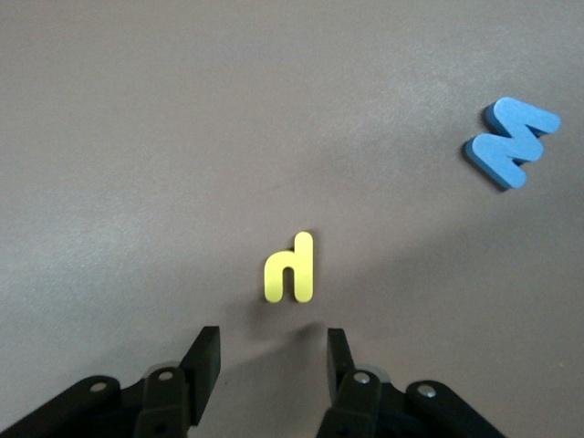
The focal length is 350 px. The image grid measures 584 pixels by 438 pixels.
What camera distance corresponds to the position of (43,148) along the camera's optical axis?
172mm

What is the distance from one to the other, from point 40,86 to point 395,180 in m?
0.18

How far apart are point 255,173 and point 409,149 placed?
76 mm

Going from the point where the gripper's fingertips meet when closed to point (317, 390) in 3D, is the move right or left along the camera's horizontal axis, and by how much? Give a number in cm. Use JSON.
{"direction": "right", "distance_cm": 2.2}

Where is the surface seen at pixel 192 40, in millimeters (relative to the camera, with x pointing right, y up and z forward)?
(-49, 87, 169)

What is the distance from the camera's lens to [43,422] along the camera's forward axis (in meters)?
0.09

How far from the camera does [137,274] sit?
0.18 meters

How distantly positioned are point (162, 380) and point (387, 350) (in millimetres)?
112

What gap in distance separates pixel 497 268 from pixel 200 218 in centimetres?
15.1

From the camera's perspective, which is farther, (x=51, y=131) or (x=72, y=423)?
(x=51, y=131)

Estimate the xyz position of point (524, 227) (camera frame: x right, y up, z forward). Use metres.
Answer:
(0.114, -0.002, 0.175)

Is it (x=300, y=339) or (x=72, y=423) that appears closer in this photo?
(x=72, y=423)

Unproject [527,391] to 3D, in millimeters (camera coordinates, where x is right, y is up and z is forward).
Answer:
(120, -86, 180)

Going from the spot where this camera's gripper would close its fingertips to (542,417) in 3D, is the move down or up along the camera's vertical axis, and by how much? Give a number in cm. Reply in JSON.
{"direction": "down", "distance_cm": 3.8}

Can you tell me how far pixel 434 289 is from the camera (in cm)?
17.7

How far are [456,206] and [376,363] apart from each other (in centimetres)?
8.9

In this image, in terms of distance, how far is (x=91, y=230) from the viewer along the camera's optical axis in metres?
0.17

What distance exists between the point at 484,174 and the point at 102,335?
0.683 ft

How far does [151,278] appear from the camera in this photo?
17.7 centimetres

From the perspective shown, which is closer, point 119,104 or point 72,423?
point 72,423

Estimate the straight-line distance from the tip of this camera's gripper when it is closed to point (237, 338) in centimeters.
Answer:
2.4

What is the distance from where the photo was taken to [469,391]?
180 millimetres

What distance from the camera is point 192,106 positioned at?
0.17 m

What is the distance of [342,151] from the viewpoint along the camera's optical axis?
0.17m

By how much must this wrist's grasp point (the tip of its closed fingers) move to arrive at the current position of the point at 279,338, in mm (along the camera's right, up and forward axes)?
(3, 3, 14)
